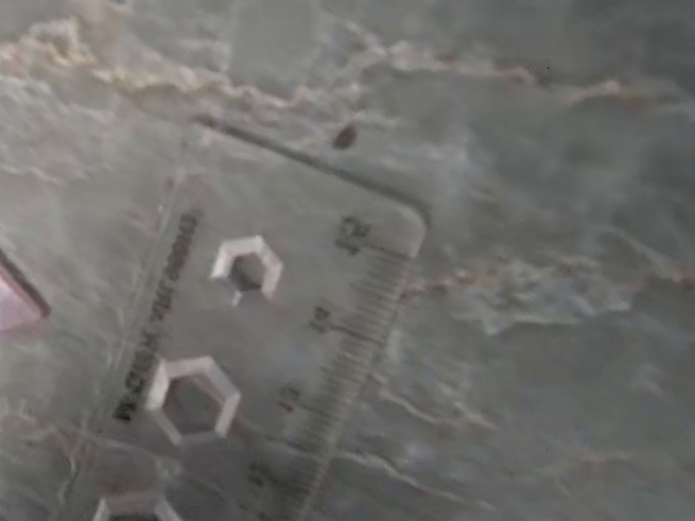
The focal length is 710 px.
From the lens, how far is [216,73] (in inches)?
3.47

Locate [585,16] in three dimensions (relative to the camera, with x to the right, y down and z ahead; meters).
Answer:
(0.024, -0.025, 0.097)

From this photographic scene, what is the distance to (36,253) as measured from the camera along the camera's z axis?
0.086 metres

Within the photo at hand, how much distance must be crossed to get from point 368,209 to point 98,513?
51mm

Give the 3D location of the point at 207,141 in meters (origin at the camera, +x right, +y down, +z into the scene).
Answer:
(-0.017, -0.014, 0.089)

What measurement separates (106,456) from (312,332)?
3.1cm

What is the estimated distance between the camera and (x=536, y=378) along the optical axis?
0.102 metres

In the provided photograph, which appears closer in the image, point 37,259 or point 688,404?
point 37,259

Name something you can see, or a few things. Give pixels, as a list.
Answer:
- clear straight ruler (244, 458)

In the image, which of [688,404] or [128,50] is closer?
[128,50]

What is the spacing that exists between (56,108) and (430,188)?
0.046 meters

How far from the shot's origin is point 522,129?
0.318ft

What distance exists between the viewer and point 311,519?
9.8 centimetres

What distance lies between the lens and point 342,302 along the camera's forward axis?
0.311 feet

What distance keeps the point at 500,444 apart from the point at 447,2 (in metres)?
0.051

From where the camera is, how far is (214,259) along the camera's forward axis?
0.091 m

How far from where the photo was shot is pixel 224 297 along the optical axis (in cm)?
9.1
